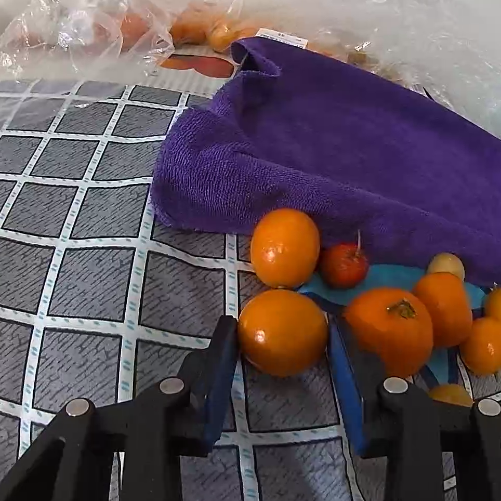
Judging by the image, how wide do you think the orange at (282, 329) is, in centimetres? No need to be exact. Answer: 3 centimetres
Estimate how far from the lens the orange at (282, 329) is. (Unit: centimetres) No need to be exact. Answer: 11 centimetres
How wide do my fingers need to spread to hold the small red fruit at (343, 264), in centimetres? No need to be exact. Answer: 2 centimetres
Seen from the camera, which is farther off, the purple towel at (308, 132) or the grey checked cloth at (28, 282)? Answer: The purple towel
